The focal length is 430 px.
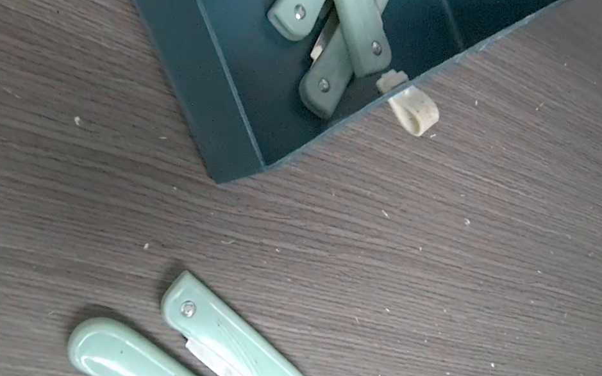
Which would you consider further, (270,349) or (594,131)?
(594,131)

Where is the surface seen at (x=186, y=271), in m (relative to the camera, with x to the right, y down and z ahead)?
(-0.052, 0.035, 0.185)

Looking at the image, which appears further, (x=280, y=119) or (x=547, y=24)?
(x=547, y=24)

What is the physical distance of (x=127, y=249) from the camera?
0.177 m

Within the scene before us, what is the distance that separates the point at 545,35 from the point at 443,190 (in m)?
0.146

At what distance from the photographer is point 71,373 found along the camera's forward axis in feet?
0.522

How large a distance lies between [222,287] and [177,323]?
0.092 feet

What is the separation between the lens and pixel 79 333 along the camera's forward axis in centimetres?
15.6

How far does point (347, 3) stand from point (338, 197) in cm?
9.2

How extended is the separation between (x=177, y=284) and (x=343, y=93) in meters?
0.124

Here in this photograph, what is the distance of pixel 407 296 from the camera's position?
0.821 feet

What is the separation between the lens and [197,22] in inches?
5.89

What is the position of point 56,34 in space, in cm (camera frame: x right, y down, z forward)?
(-10.4, -6.1, 17.4)

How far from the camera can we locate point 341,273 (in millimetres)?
230

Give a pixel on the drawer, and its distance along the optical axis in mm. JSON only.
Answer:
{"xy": [164, 20], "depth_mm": 168}

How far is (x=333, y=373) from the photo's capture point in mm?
220

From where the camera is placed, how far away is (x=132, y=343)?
16.4cm

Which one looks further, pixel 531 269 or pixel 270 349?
pixel 531 269
